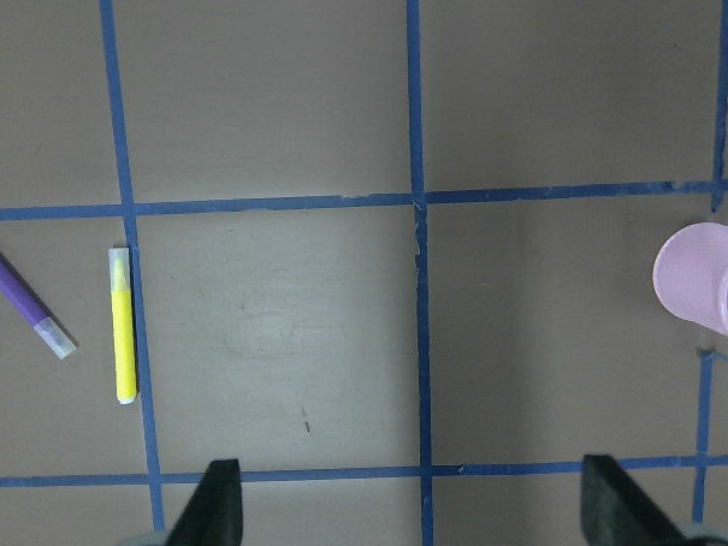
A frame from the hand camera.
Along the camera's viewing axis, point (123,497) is 502 mm out.
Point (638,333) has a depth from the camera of 471 mm.
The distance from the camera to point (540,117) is 445 mm.
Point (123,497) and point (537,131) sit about 478 mm from each other.
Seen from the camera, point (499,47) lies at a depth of 437 mm.
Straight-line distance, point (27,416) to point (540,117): 506 mm.
